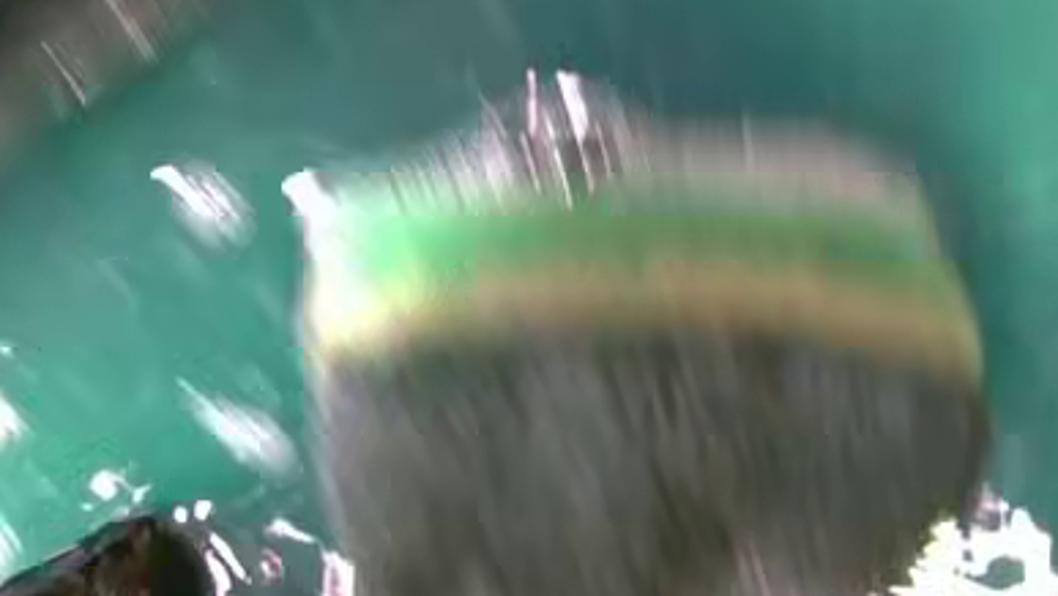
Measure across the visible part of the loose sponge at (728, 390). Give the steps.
Physical size ≈ 7.2 cm
Edges: (314, 423), (981, 371)
Size in pixels = √((981 − 314)² + (423 − 371)²) = 669 px
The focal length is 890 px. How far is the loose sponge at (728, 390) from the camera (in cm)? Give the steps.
Distance = focal length × physical size / size in pixels = 890 × 7.2 / 669 = 9.6 cm
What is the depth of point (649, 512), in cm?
10.1
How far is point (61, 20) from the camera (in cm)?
7.7
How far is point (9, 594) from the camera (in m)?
0.071
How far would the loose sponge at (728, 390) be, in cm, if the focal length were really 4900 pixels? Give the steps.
Distance = focal length × physical size / size in pixels = 4900 × 7.2 / 669 = 52.7 cm
